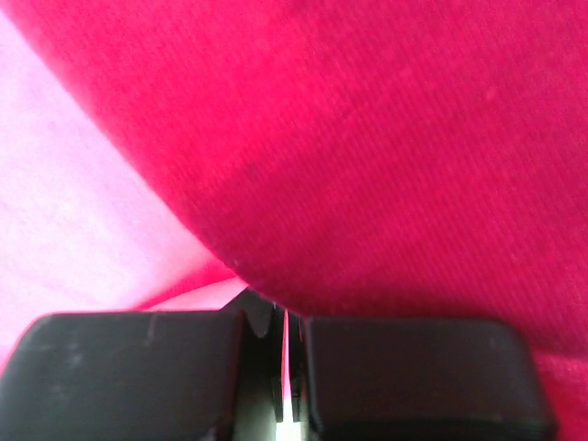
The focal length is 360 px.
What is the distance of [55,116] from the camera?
0.190 metres

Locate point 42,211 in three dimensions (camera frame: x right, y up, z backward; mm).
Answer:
(-156, 5, -219)

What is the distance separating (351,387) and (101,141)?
0.199 meters

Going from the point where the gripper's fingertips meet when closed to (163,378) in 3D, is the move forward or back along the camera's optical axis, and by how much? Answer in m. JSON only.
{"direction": "back", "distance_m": 0.118}

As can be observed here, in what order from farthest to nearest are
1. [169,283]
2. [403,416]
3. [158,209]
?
[169,283] > [158,209] > [403,416]

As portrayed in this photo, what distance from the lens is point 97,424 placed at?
2.9 cm

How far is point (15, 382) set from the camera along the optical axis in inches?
1.23

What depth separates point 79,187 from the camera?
0.671ft

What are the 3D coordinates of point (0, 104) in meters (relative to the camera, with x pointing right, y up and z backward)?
(-0.162, 0.064, -0.196)

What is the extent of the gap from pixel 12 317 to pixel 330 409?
0.329 meters

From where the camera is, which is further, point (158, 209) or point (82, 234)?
point (82, 234)

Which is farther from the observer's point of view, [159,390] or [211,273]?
[211,273]

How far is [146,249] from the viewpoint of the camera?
20.9cm

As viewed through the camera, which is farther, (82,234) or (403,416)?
(82,234)

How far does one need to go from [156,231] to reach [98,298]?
0.077m

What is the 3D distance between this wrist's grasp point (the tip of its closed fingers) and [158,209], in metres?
0.089

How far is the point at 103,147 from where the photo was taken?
0.622 ft

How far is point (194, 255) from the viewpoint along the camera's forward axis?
0.668 ft

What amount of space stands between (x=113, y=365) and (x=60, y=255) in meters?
0.240

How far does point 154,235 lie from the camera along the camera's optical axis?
20.3 cm

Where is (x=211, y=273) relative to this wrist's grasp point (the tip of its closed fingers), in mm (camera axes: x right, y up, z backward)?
(-46, -13, -62)

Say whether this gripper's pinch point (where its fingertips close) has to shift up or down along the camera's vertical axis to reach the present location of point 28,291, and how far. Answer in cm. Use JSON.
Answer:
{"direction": "down", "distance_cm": 3.3}

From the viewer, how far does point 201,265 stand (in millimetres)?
206

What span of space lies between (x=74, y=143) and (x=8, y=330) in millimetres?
185

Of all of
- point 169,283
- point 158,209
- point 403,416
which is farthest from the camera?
point 169,283

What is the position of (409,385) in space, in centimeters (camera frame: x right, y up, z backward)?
(1.0, -1.4, -3.1)

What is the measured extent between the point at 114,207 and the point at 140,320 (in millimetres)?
190
